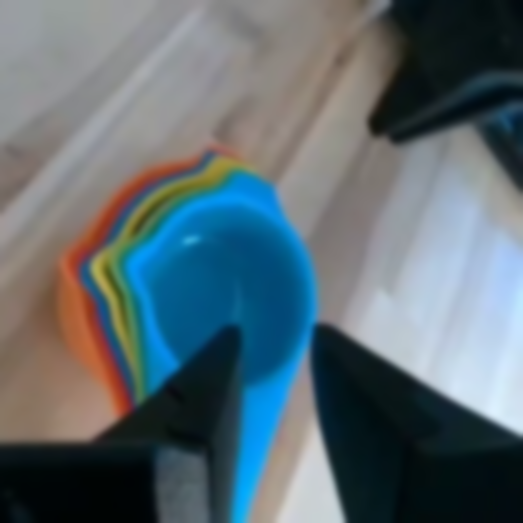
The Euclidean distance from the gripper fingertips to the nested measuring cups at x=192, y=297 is five centimetres.
